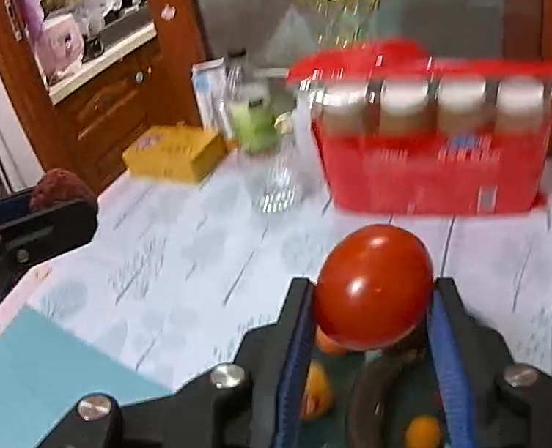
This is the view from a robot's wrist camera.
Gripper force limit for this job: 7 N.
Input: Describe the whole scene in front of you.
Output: A shiny red, rounded object is between my gripper's fingers, with a dark area holding some orange and dark items beneath it. Further back on the white, marble-patterned surface are a yellow box, some clear glassware and a red container with a row of pale-lidded jars. A wooden cabinet or drawer unit stands in the background on the left.
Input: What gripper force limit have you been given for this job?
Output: My gripper force limit for this job is 7 N.
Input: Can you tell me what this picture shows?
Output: My gripper is holding a shiny, rounded red object above a pale tabletop with various items on it.
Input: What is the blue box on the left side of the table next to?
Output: That box is yellow, not blue; it's near clear glassware.
Input: I want to know how far the point located at 374,285 is from the camera. Report lengths in meters.
Output: 0.108
